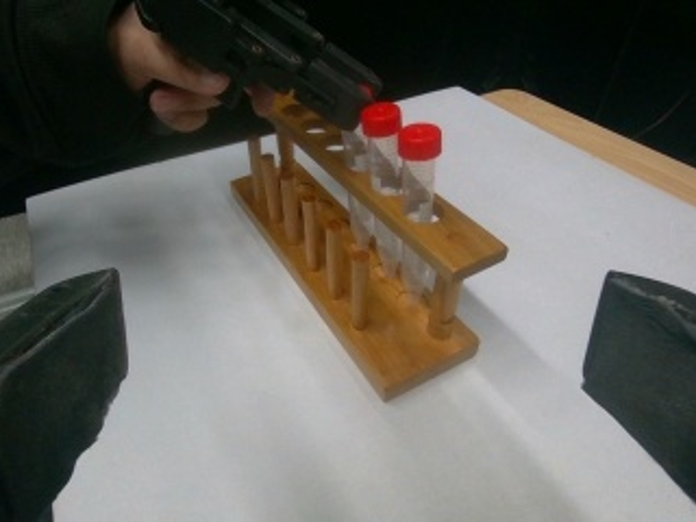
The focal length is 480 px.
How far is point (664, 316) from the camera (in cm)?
6.9
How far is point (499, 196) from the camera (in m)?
0.410
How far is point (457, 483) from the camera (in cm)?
23.1
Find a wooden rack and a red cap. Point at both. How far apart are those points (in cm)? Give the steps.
Wooden rack: at (403, 336), depth ~ 28.2 cm
Red cap: at (420, 135), depth ~ 22.2 cm
Gap in the image plane ~ 10.4 cm
Depth gap = 28.2 - 22.2 = 6.0 cm
Distance = sqrt(gap in the image plane**2 + depth gap**2) = sqrt(10.4**2 + 6.0**2) = 12.0 cm
